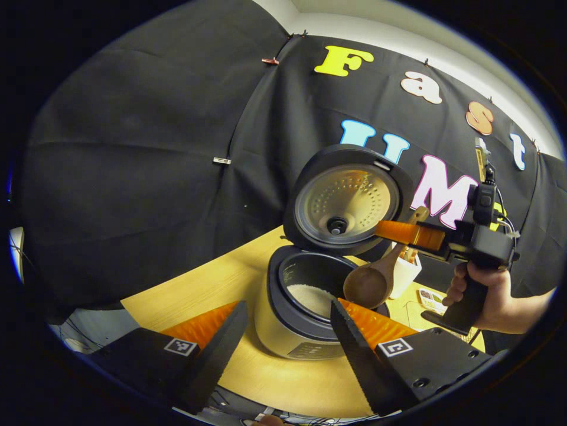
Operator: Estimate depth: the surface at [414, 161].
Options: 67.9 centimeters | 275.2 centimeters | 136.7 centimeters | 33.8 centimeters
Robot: 67.9 centimeters
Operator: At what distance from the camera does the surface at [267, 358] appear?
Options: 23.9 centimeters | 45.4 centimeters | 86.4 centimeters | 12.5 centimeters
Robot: 23.9 centimeters
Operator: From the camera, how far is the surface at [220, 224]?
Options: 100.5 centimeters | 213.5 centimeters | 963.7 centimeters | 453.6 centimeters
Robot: 100.5 centimeters
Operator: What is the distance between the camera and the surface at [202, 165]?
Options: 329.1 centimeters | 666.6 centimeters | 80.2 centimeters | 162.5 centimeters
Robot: 80.2 centimeters
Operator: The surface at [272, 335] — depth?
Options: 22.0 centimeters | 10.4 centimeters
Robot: 22.0 centimeters
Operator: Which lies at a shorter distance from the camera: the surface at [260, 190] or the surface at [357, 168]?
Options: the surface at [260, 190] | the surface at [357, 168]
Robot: the surface at [357, 168]
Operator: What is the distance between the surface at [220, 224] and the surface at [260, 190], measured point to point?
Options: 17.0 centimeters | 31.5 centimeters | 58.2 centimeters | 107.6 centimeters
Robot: 31.5 centimeters
